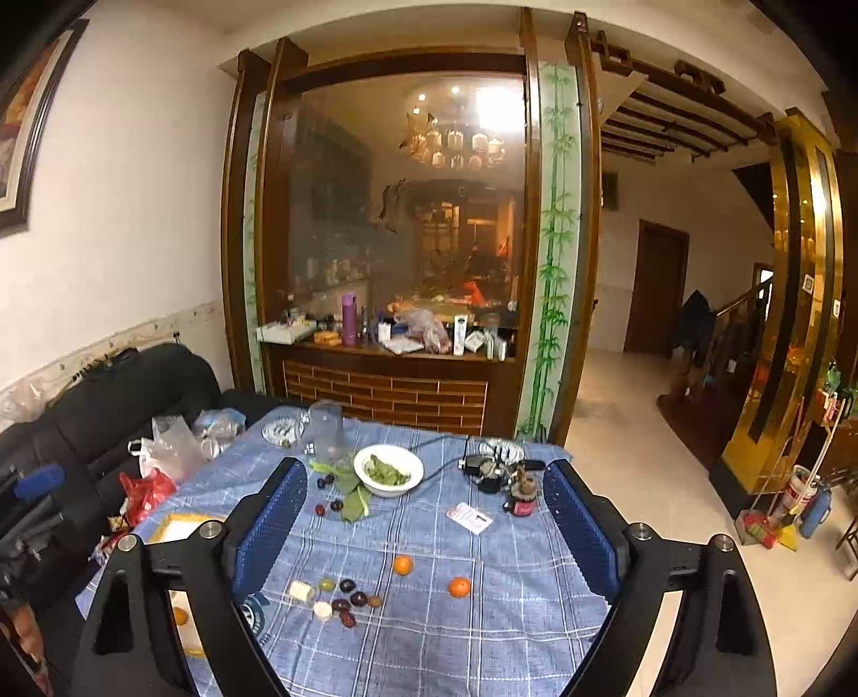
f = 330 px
How wide should I open the fingers to get around the white bowl at <400, 458>? Use inches. The real-world width of the white bowl at <400, 458> is close to 5.9 in.
How far off is the white bowl at <400, 458> from whoever took this picture? Use inches. The camera sees the white bowl at <400, 458> at a depth of 29.3 in.
